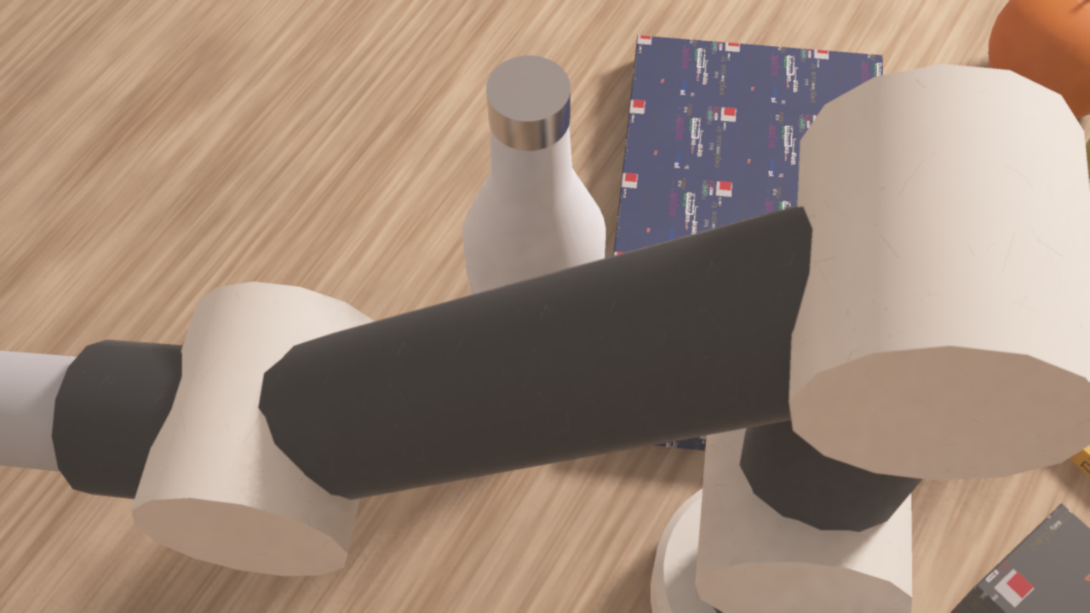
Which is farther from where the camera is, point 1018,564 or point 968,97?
point 1018,564

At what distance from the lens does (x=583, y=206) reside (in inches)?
19.73

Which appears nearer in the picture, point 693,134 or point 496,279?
point 496,279

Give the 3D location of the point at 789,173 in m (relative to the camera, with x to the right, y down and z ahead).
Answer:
(0.132, -0.072, 0.680)

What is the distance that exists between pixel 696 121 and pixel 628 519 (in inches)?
9.04

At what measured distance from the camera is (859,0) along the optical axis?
2.532ft

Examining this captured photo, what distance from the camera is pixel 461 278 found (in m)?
0.68

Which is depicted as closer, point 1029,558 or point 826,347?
point 826,347

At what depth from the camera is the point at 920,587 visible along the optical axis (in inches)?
23.16

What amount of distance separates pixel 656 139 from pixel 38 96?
36.6cm

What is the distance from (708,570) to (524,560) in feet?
0.57

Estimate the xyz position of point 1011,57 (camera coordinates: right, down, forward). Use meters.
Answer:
(0.255, -0.136, 0.687)

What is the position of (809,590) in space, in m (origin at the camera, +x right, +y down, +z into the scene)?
(0.092, 0.099, 0.439)

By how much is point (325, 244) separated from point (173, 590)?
201mm

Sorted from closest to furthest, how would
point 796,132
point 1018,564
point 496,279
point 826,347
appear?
1. point 826,347
2. point 1018,564
3. point 496,279
4. point 796,132

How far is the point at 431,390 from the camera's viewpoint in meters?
0.39

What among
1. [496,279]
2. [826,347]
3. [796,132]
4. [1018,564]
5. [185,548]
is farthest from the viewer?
[796,132]

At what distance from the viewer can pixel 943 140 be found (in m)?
0.31

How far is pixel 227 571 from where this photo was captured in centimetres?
59.6

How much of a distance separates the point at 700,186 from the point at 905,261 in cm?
38.3

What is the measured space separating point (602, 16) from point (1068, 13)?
0.865 ft

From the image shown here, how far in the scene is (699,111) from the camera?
0.70 metres

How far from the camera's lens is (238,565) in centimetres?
46.8
